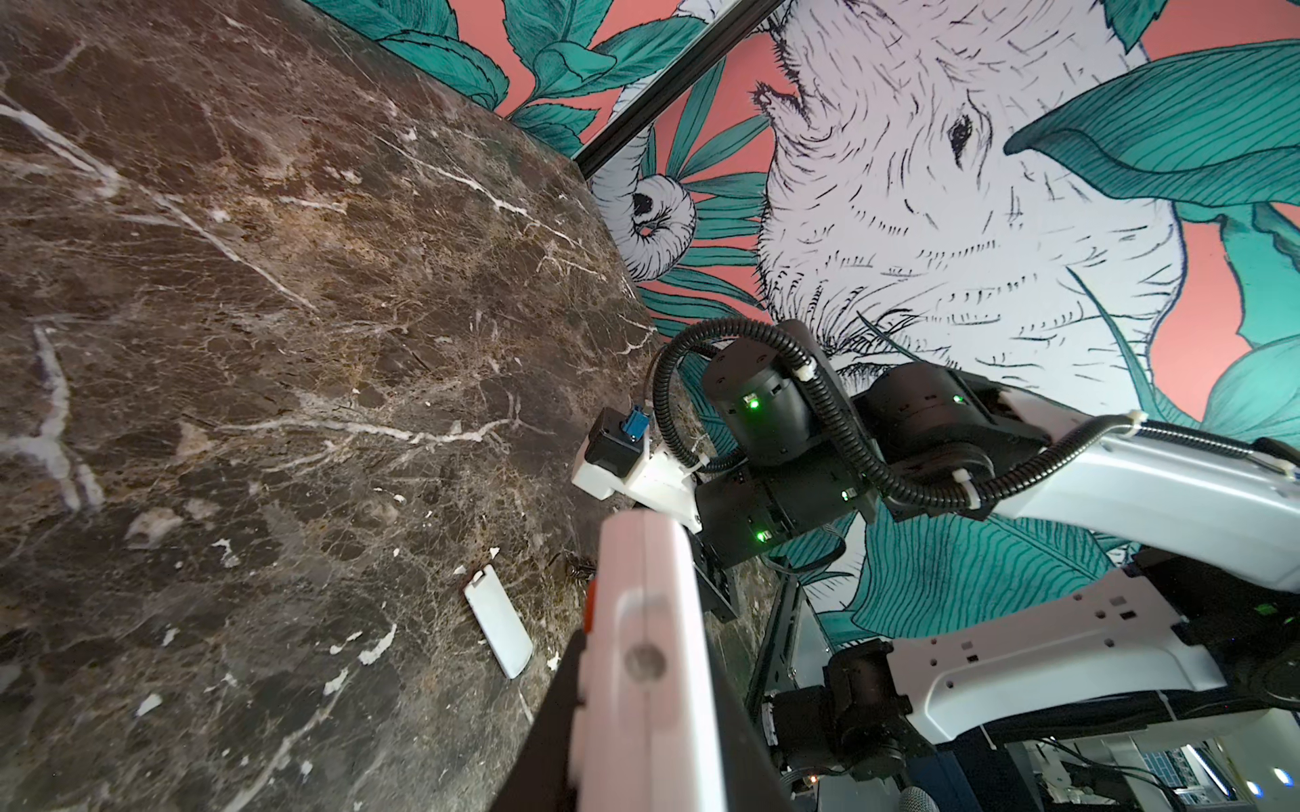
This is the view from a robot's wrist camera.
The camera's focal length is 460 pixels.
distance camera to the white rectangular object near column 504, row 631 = 27.7 cm.
